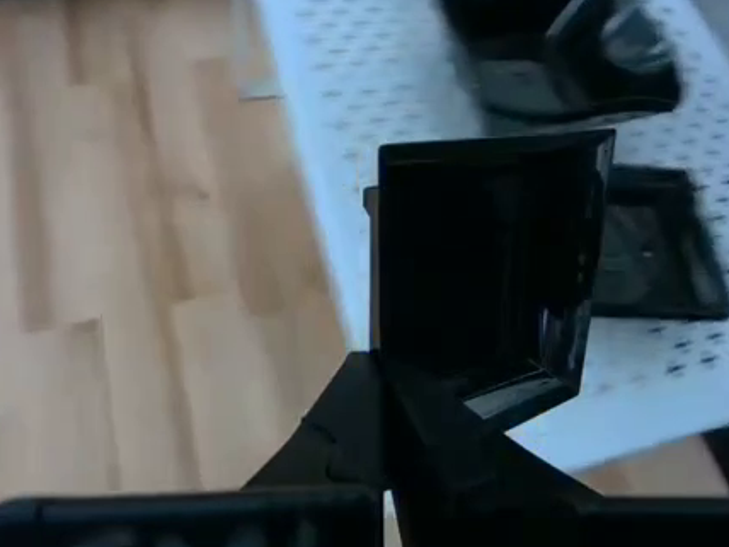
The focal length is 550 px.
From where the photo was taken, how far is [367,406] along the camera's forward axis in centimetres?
8.1

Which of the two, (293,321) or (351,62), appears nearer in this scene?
(351,62)

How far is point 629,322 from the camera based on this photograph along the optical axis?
0.715ft

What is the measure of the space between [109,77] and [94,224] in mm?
125

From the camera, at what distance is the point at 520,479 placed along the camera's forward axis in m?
0.06

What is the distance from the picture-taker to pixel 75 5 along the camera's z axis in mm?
423

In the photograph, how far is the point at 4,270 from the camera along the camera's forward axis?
32.9 centimetres

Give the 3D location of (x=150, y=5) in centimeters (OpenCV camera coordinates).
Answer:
(-17.3, -21.6, 43.8)

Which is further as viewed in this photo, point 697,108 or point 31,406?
point 31,406

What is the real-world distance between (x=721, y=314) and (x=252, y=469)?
242mm

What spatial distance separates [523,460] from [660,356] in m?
0.17

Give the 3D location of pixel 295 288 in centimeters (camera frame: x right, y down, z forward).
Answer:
(-4.6, 1.0, 36.3)

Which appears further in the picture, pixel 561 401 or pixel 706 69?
pixel 706 69

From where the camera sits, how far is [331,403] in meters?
0.08

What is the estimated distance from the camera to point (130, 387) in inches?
12.46

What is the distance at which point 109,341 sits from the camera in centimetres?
32.5

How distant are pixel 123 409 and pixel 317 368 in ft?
0.38

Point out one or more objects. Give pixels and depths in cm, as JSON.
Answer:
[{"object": "square mini plate", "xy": [486, 263], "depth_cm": 12.1}]
